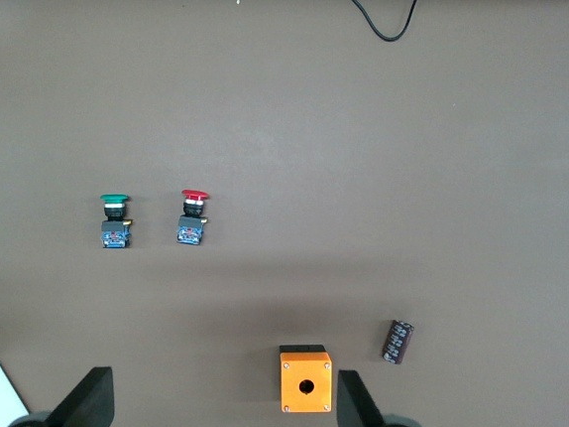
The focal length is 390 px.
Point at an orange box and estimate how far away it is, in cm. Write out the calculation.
Position in the image: (305, 364)
Edges: (305, 344), (307, 411)
Apparent size = sqrt((307 - 305)**2 + (411 - 344)**2) = 67 px
Real size ~ 9.6 cm
Distance = focal length * real size / apparent size = 390 * 9.6 / 67 = 55.9 cm
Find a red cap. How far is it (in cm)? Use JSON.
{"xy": [190, 194], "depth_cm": 55.6}
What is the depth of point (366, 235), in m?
0.591
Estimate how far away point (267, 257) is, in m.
0.595
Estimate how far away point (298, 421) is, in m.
0.624
